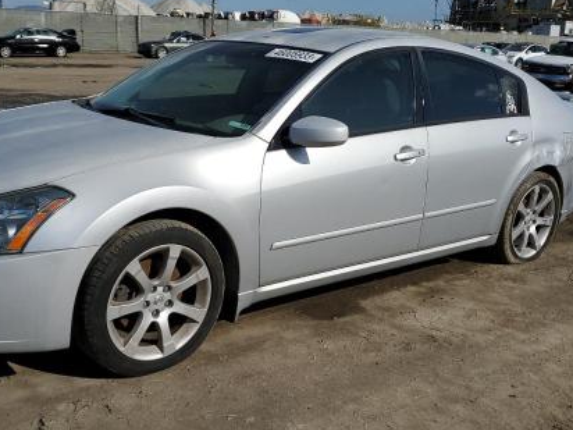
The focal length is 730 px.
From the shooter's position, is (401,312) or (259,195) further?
(401,312)

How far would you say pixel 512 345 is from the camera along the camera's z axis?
3994mm

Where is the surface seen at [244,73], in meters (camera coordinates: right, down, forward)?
(-0.25, -0.83, 4.22)

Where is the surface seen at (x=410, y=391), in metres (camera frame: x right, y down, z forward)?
(0.57, 0.81, 3.41)

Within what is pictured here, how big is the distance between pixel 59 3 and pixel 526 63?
47.5m

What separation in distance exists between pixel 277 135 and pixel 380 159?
2.28 feet

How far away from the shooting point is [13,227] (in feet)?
9.58

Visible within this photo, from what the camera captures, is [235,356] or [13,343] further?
[235,356]

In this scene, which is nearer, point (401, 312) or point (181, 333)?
point (181, 333)

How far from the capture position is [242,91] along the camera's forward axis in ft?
13.3

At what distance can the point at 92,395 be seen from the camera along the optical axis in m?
3.14

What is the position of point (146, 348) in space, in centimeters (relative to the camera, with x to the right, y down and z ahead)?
(-65, 62, 334)

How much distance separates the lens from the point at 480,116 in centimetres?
474

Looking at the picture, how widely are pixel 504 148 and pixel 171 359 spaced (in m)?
2.65

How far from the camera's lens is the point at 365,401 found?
3285mm

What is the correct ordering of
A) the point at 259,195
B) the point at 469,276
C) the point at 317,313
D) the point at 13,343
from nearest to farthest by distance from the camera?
the point at 13,343 < the point at 259,195 < the point at 317,313 < the point at 469,276

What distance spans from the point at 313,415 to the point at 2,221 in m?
1.54

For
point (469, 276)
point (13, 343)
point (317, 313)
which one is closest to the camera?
point (13, 343)

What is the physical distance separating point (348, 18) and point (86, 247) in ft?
254

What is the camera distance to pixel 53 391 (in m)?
3.15

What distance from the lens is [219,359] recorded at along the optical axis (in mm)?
3591

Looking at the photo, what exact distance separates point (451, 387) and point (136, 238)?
1.62m

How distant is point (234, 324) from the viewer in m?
4.02
